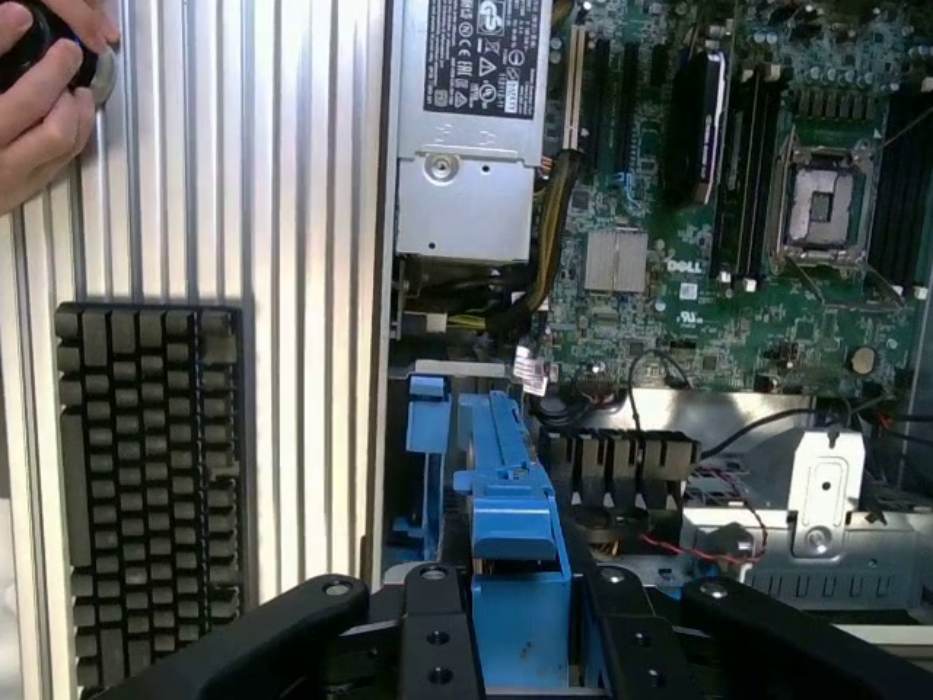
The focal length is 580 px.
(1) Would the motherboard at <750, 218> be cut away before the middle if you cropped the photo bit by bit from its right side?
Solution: yes
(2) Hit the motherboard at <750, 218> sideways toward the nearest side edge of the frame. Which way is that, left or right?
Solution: right
